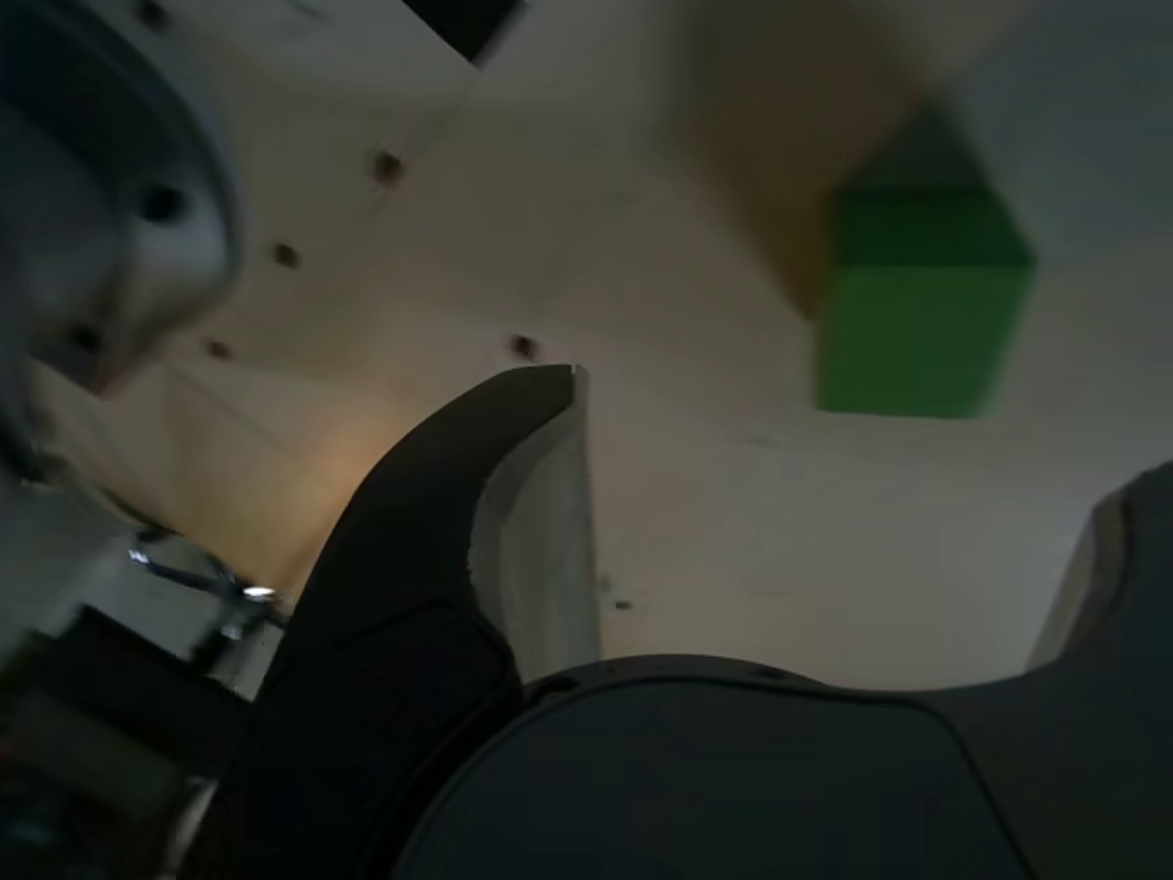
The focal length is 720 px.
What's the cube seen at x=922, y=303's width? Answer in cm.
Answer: 3.9 cm
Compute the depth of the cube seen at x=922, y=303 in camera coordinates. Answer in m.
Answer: 0.152 m
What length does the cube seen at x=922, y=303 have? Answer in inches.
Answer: 2.2 in
